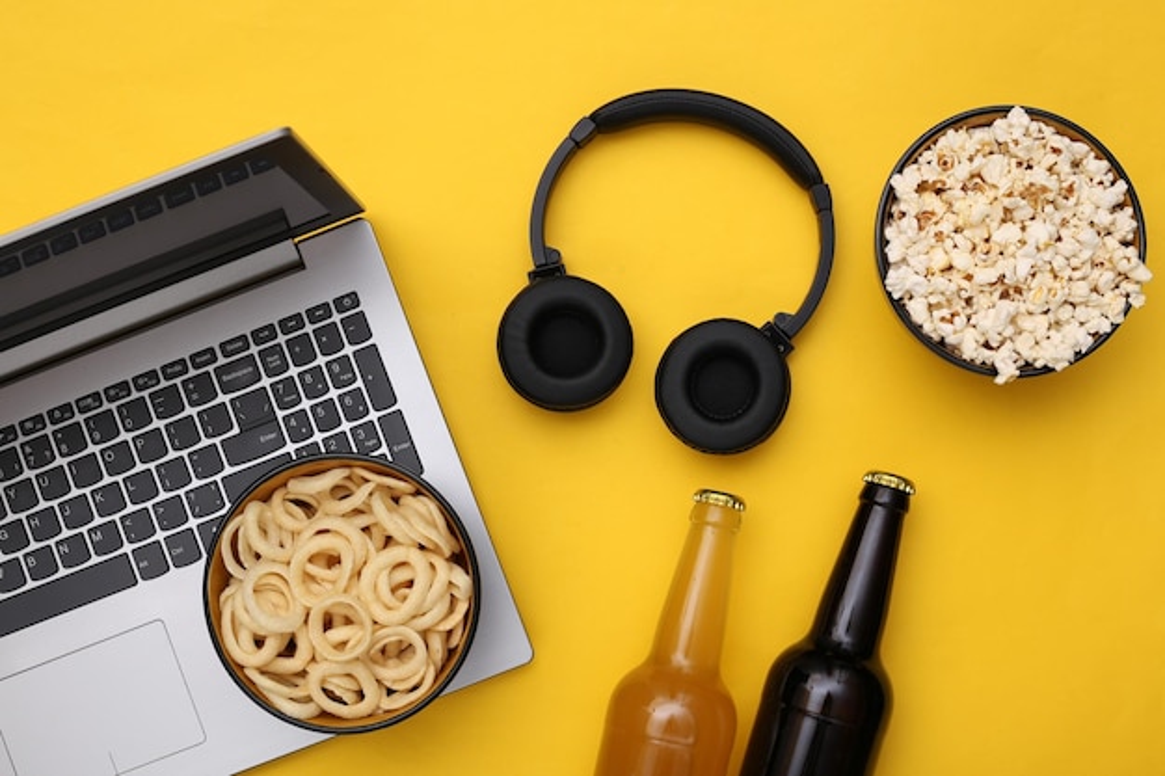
To pick up the padded headband near (x=706, y=116), how wide is it across, in cm?
16.3
Range to the bowl of popcorn near (x=1009, y=240), in cm?
93.4
With the gripper opened to 8.6 centimetres, will the black bowl near (x=972, y=123) fit between the fingers? (Y/N)
N
What's the bowl of popcorn near (x=1009, y=240)'s width, in cm?
15.3
Across, is the headphone ear cup near (x=564, y=343) bigger than 10 centimetres? (Y/N)
N
Not the length, the width: how wide is the bowl of onion ring snacks near (x=341, y=594), in cm?
15.2
the headphones near (x=702, y=358) broader than 10 centimetres
(Y/N)
Y
